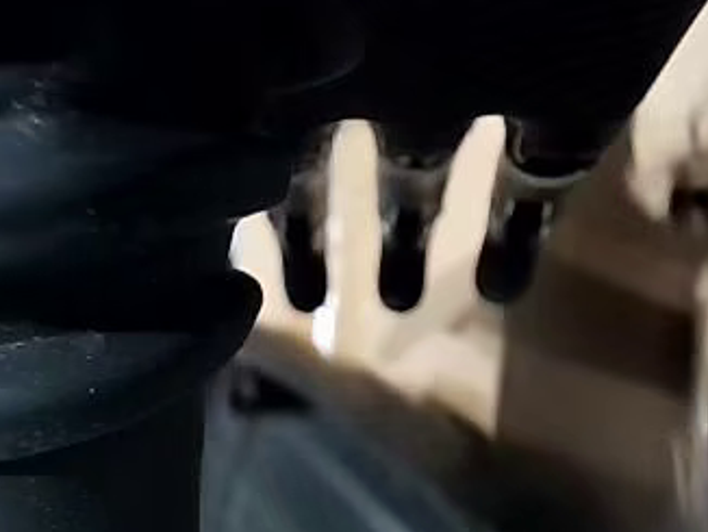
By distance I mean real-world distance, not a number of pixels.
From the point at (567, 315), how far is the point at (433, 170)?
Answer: 5.0 centimeters
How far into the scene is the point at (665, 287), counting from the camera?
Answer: 13.1 centimeters
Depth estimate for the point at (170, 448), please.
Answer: 6.1 centimeters
